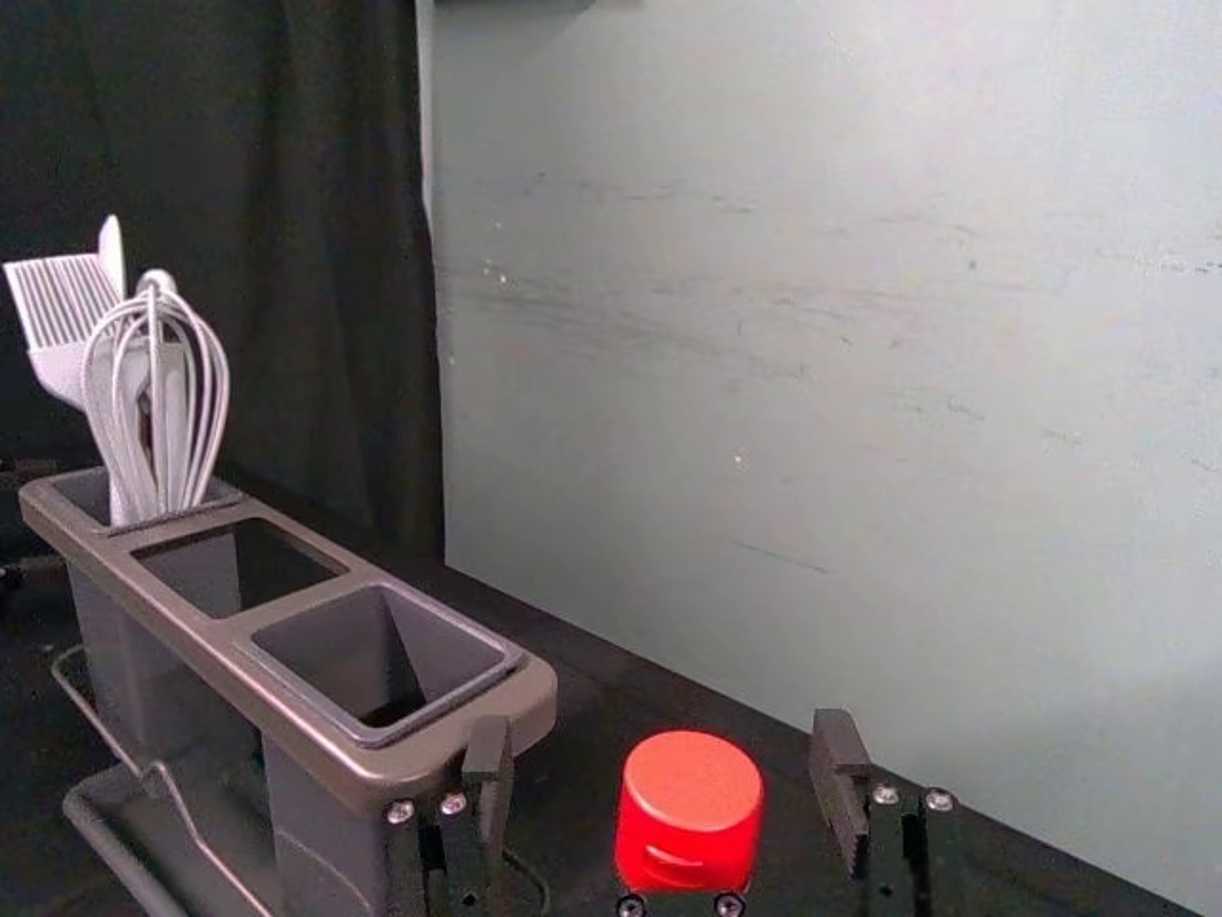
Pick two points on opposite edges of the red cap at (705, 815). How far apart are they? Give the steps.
Real span: about 2.9 cm
Edge pixels: (618, 811), (763, 818)
Apparent span = sqrt((763 - 618)^2 + (818 - 811)^2) = 145 px
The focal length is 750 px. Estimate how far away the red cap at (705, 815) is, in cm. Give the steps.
Distance from the camera = focal length * real span / apparent span = 750 * 2.9 / 145 = 15.0 cm
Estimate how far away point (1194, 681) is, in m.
0.581
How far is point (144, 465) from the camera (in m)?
0.287
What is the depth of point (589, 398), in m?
0.865
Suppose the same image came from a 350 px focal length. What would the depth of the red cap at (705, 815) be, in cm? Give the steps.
Distance from the camera = focal length * real span / apparent span = 350 * 2.9 / 145 = 7.0 cm
